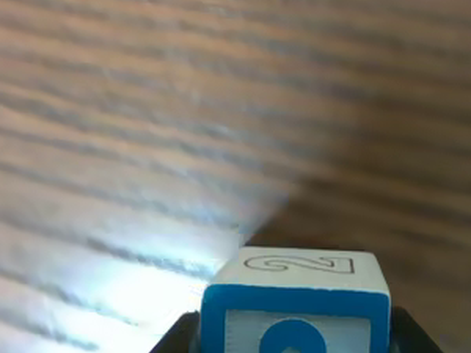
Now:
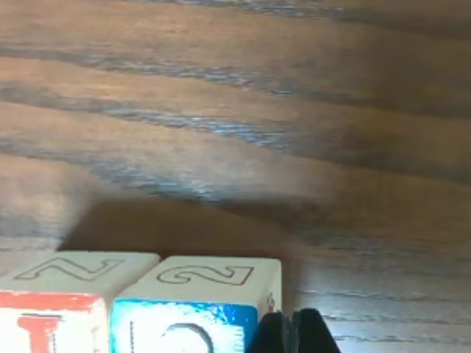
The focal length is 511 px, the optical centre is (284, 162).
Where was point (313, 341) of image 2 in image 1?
on the gripper
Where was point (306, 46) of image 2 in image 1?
out of view
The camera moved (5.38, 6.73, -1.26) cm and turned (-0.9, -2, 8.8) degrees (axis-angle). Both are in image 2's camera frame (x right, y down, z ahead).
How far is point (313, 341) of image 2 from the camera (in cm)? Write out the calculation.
Match in image 1: it moves with the camera, so can't triangulate
Estimated depth ≈ 8.1 cm
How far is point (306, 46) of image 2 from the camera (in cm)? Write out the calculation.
Match in image 1: out of view, so can't triangulate
Estimated depth ≈ 11.7 cm
